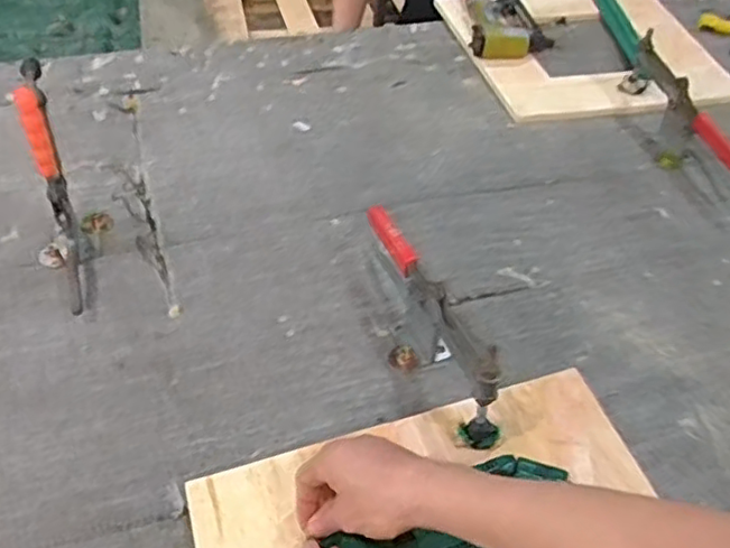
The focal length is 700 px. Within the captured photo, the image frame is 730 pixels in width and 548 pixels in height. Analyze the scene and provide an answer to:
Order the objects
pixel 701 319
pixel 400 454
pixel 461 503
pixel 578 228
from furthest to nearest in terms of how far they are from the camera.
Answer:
pixel 578 228 > pixel 701 319 > pixel 400 454 > pixel 461 503

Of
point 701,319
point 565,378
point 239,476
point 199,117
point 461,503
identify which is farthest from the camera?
point 199,117

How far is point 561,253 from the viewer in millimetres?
869

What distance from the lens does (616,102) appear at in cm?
110.6

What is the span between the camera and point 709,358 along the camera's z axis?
749 millimetres

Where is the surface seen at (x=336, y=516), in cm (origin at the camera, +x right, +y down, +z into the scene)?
(-2.2, 18.9, 53.8)

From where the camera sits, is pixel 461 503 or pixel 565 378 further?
pixel 565 378

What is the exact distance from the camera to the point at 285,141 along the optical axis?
3.381 feet

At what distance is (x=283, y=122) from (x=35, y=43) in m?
1.508

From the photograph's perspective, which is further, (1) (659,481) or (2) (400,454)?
(1) (659,481)

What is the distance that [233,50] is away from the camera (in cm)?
122.1

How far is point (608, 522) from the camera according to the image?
1.328ft

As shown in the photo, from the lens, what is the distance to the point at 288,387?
0.718 metres

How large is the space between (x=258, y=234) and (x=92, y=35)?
1.690 meters

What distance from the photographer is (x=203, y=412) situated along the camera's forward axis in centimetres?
69.7

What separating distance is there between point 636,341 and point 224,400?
0.453 m

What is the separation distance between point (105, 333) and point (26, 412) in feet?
0.365

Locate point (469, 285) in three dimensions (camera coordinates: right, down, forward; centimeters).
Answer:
(12.6, 1.4, 83.7)

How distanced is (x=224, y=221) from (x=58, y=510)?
402mm

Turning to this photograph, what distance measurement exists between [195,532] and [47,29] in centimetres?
212.3

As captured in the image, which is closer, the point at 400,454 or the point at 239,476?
the point at 400,454

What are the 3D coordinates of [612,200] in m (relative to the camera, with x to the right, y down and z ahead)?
(0.346, -0.103, 0.963)

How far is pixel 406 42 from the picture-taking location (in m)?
1.248
